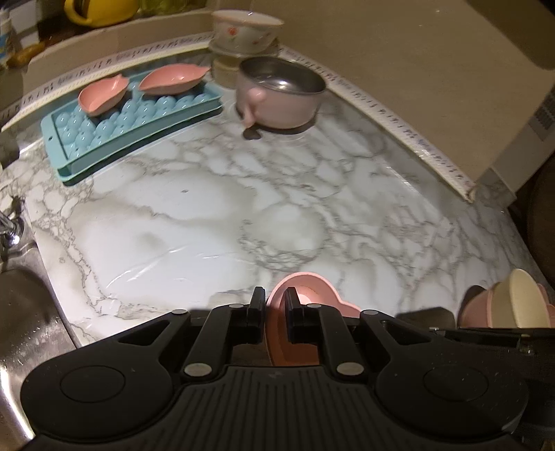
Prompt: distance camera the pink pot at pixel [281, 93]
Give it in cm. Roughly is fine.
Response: 27 cm

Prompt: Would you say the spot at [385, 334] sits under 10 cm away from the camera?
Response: yes

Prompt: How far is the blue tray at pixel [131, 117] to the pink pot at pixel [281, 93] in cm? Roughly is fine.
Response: 18 cm

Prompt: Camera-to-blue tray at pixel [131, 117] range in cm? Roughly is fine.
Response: 26 cm

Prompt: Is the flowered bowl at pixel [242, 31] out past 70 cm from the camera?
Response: no

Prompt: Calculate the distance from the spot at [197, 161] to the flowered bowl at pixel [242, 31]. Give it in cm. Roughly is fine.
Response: 20 cm

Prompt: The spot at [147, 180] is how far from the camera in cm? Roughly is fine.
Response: 25 cm

